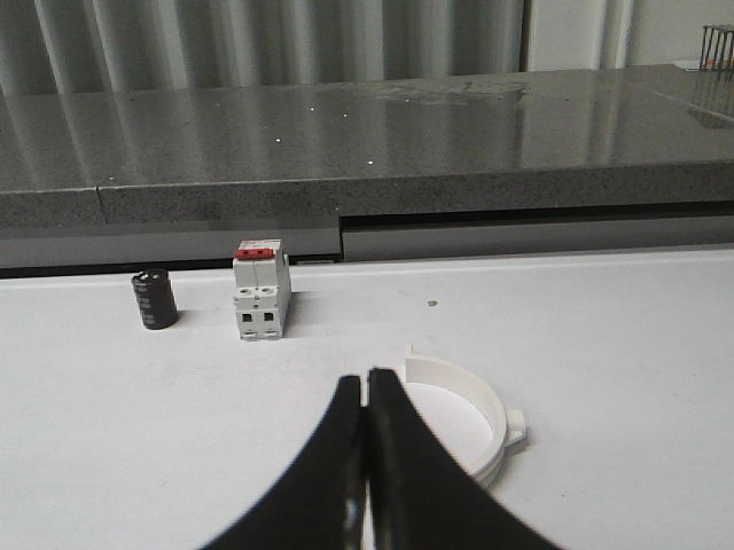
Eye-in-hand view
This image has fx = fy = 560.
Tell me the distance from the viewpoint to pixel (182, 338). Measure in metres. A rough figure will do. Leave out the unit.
0.48

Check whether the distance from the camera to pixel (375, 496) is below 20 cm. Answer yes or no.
yes

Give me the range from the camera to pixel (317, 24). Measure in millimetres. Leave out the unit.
1047

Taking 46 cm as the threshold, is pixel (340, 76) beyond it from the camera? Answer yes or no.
yes

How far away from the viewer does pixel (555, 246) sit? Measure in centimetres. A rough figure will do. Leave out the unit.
60

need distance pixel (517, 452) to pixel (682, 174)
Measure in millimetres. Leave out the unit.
344

